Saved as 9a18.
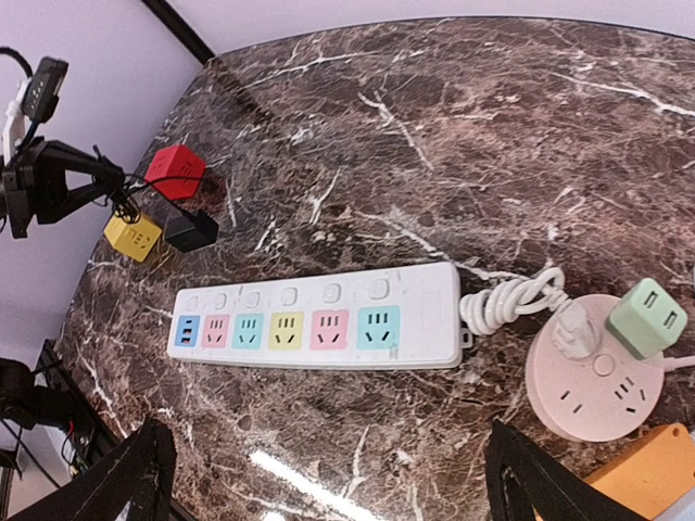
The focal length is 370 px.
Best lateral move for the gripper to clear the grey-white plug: left.
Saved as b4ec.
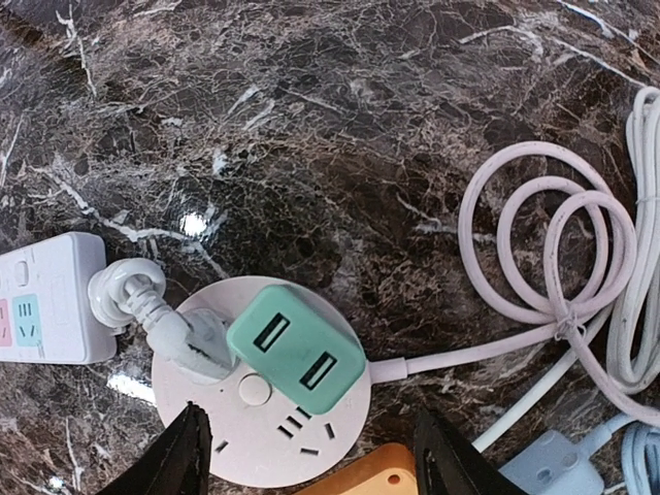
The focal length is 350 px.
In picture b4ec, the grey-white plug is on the left.
